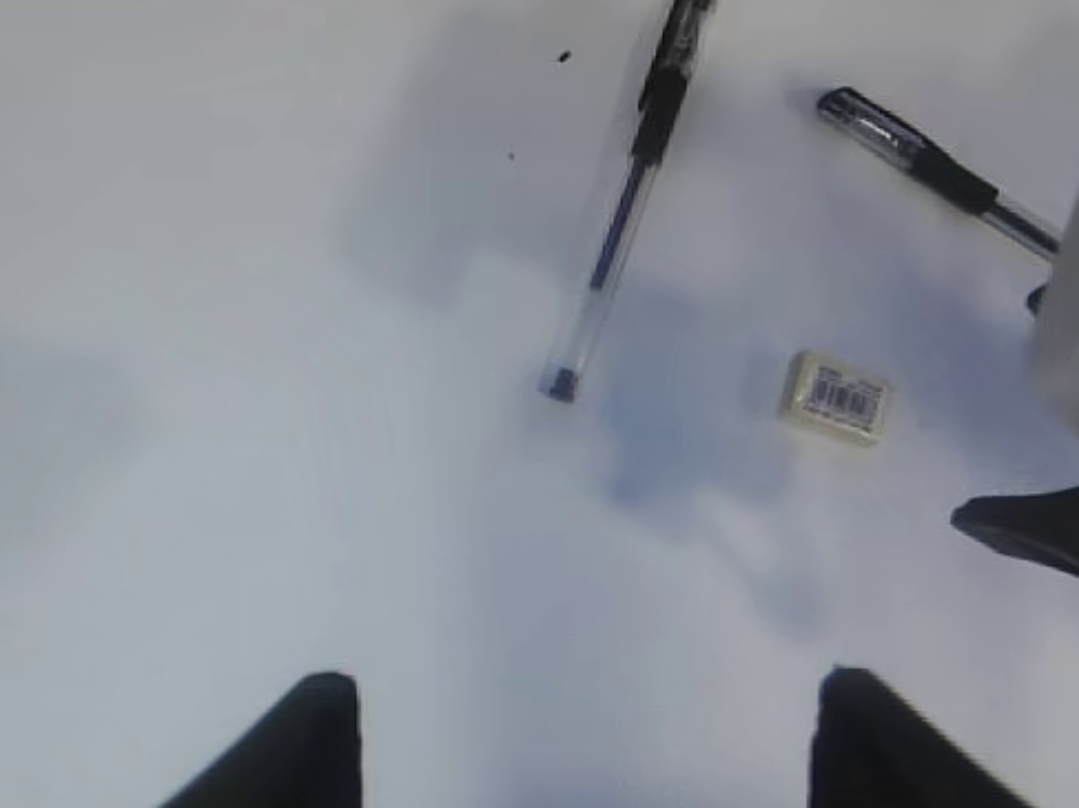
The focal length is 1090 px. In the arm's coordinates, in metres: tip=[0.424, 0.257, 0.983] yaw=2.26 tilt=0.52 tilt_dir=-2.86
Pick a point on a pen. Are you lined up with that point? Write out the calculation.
Pen: pixel (632, 191)
Spot straight below the gripper: (423, 638)
Error right in the image ≈ 0.063 m
Error up in the image ≈ 0.141 m
Image right, in the arm's axes = (cos(yaw), sin(yaw)) = (cos(2.26), sin(2.26)) = (-0.636, 0.772)
Image up, in the arm's axes = (-sin(yaw), cos(yaw)) = (-0.772, -0.636)
Move = error right × image right + error up × image up = 0.063 × (-0.636, 0.772) + 0.141 × (-0.772, -0.636) = (-0.149, -0.041) m
Target = tip + move = (0.424, 0.257) + (-0.149, -0.041) = (0.275, 0.216) m
Distance to move = √((-0.149)² + (-0.041)²) = 0.155 m
Lined up (within 0.02 m)? 0.155 ≥ 0.02, so no
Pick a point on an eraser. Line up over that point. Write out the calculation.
Eraser: pixel (836, 388)
Spot straight below the gripper: (423, 638)
Error right in the image ≈ 0.129 m
Error up in the image ≈ 0.080 m
Image right, in the arm's axes = (cos(yaw), sin(yaw)) = (cos(2.26), sin(2.26)) = (-0.636, 0.772)
Image up, in the arm's axes = (-sin(yaw), cos(yaw)) = (-0.772, -0.636)
Move = error right × image right + error up × image up = 0.129 × (-0.636, 0.772) + 0.080 × (-0.772, -0.636) = (-0.144, 0.049) m
Target = tip + move = (0.424, 0.257) + (-0.144, 0.049) = (0.280, 0.306) m
Distance to move = √((-0.144)² + 0.049²) = 0.152 m
Lined up before the move (within 0.02 m)? 0.152 ≥ 0.02, so no
